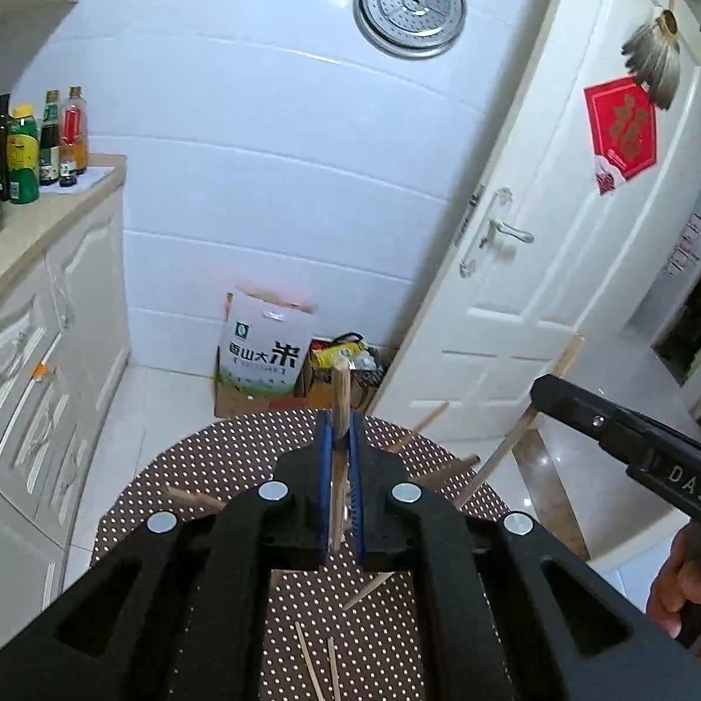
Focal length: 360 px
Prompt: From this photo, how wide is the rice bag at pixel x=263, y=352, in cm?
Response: Close to 26.4 cm.

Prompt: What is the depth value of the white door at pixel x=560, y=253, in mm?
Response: It's roughly 874 mm from the lens.

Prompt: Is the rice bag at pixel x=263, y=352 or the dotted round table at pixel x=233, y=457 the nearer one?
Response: The dotted round table is nearer the lens.

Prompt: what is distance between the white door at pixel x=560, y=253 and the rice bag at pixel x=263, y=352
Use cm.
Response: Somewhere around 91.7 cm.

